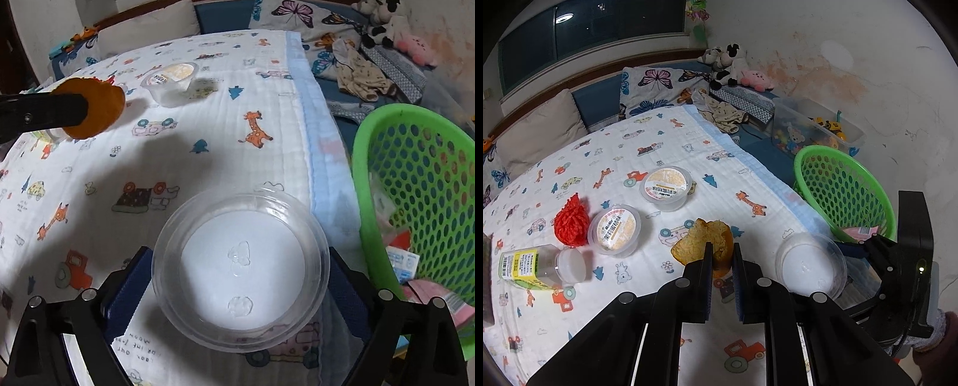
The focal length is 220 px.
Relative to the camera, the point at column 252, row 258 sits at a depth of 12.1 cm.
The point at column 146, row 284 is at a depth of 10.1 cm.
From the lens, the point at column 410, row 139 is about 20.5 cm away.
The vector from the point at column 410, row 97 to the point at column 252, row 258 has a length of 91.8 cm.
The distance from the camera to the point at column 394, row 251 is 22.6 cm.
